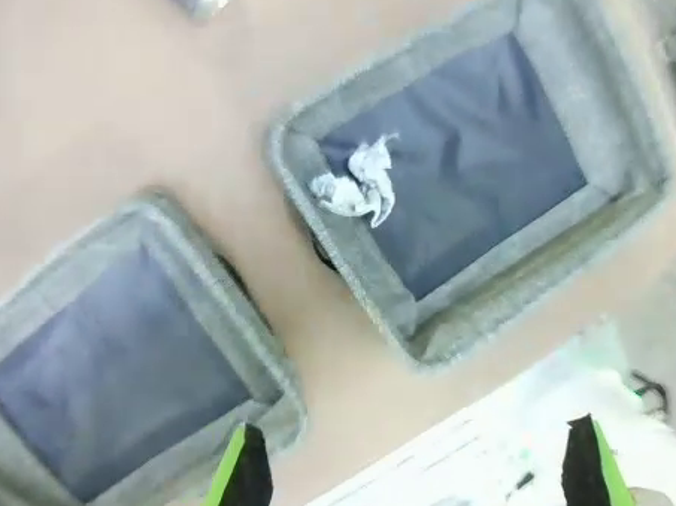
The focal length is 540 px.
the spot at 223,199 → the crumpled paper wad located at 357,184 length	4.2 in
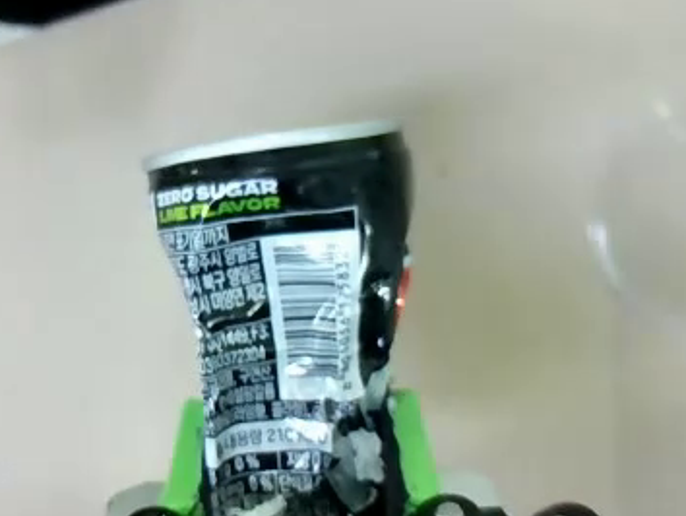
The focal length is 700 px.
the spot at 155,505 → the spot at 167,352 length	7.0 in
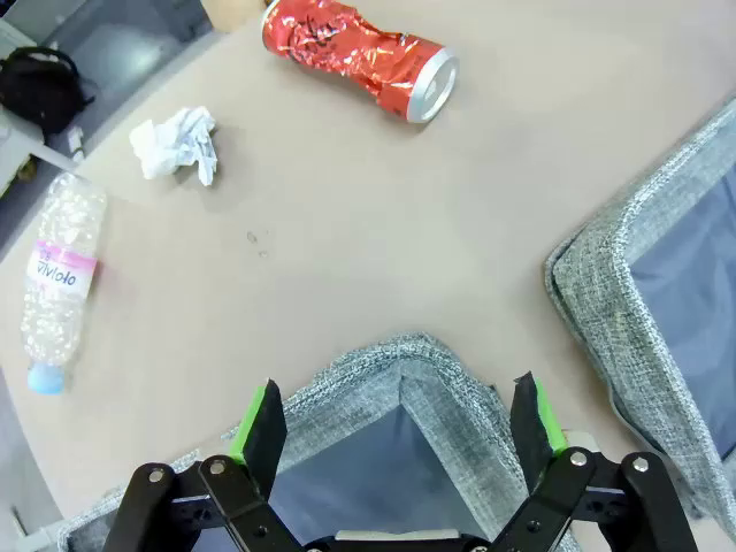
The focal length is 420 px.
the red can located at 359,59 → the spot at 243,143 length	4.0 in
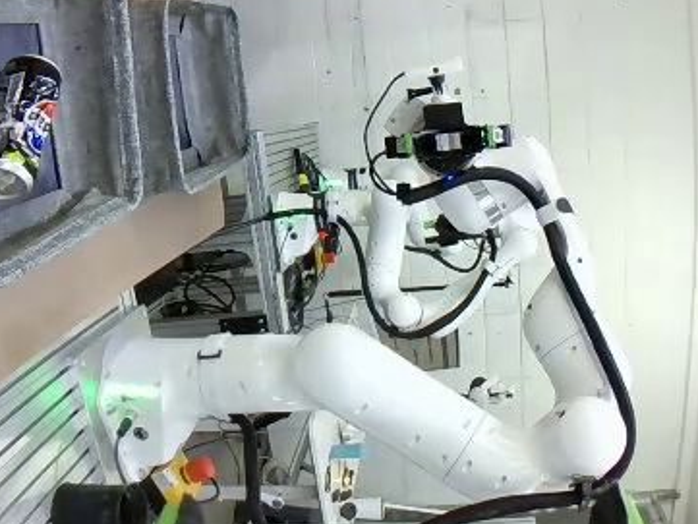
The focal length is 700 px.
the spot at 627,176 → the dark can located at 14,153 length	135.2 in
